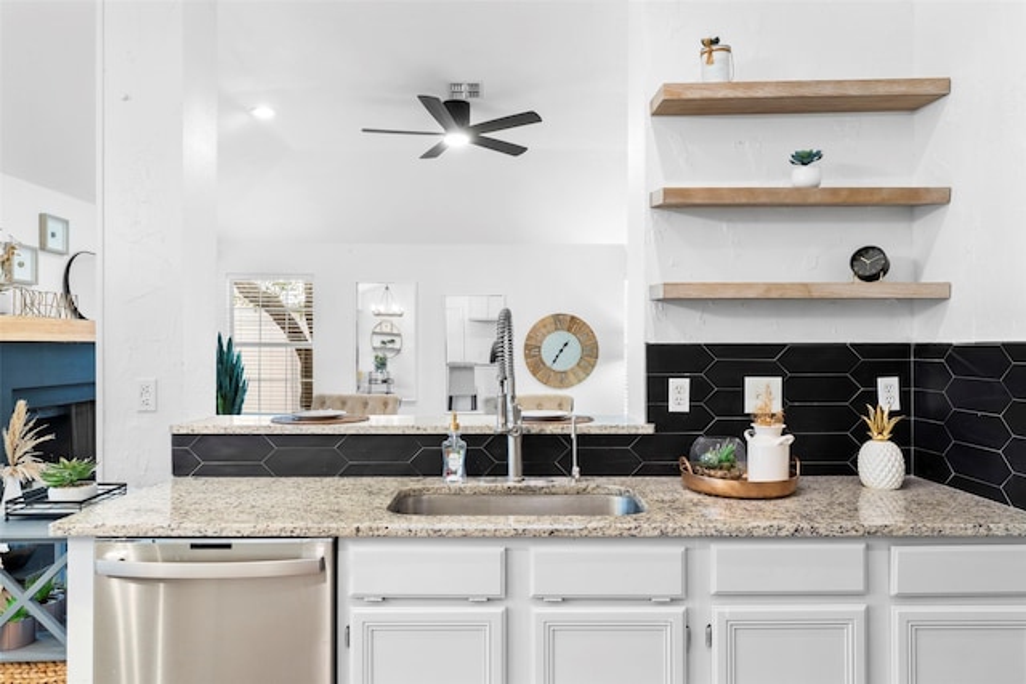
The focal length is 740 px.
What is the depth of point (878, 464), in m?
2.137
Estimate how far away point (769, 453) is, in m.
2.041
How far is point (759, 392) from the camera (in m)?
2.369
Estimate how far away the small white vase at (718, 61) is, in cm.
223.6
